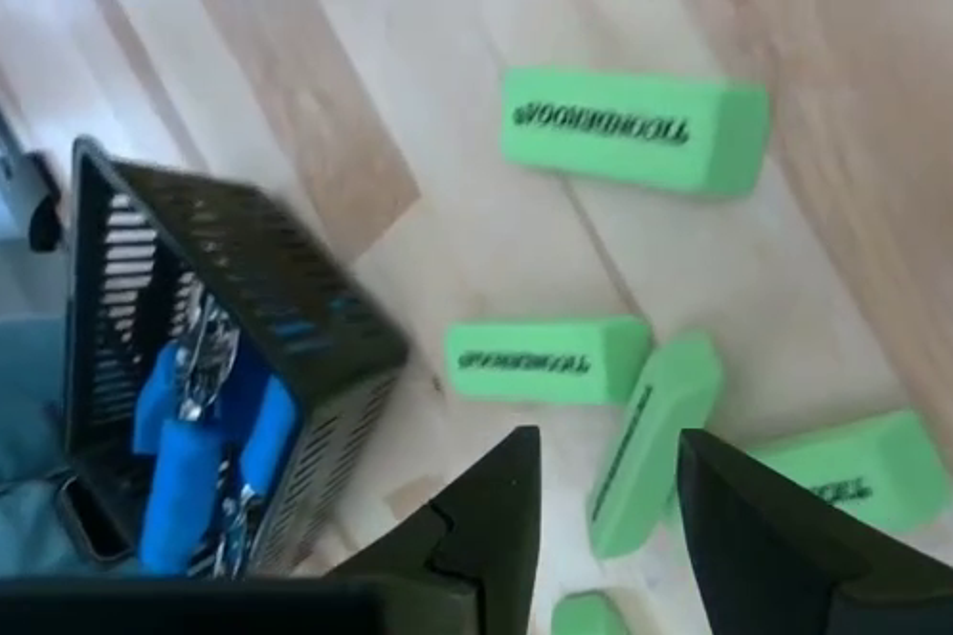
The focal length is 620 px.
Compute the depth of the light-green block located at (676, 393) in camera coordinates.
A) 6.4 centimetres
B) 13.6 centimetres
B
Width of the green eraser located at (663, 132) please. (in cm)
2.1 centimetres
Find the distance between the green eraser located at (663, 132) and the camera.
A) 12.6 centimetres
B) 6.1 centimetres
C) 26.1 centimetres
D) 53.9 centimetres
A
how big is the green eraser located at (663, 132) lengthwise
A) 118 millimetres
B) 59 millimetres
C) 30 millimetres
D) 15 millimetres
B
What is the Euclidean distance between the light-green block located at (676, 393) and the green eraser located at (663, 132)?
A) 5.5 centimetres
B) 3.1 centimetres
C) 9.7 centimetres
A
